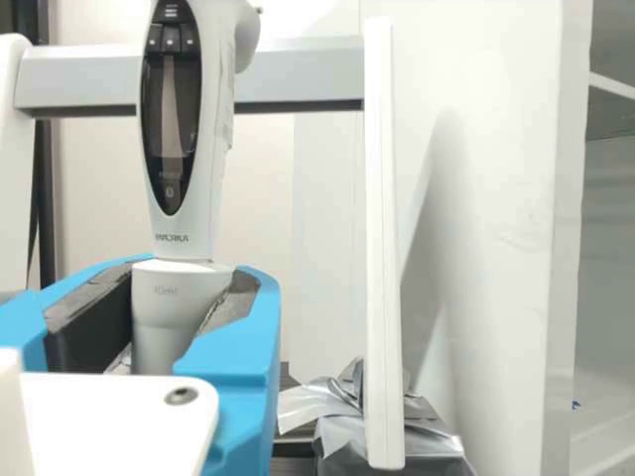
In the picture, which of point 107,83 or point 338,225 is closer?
point 107,83

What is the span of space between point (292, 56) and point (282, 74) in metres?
0.015

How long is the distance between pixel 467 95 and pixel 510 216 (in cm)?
9.6

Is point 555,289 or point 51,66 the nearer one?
point 555,289

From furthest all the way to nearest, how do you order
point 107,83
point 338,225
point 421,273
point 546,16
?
point 338,225
point 421,273
point 107,83
point 546,16

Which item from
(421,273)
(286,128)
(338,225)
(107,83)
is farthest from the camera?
(286,128)

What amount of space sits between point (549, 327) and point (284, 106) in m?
0.227

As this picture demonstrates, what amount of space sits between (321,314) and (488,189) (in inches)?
10.20

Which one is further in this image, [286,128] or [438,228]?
[286,128]

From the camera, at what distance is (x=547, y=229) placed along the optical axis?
266 millimetres

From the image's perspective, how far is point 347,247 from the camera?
1.469 feet

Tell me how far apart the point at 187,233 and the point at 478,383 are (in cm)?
27.0

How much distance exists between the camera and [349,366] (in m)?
0.390

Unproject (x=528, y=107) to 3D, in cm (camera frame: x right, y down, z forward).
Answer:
(13.0, -8.2, 27.5)

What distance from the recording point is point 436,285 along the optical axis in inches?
13.70

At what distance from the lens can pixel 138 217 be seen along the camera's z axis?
3.777ft

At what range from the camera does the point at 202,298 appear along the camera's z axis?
114 millimetres

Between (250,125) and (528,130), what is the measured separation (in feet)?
3.051

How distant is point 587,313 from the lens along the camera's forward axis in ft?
1.684

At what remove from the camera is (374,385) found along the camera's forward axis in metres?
0.253

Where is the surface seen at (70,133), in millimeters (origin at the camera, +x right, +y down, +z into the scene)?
(-663, -277, 1157)

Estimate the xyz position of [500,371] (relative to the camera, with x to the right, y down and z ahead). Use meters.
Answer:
(0.122, 0.091, 0.298)

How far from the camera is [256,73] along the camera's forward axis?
0.991 feet
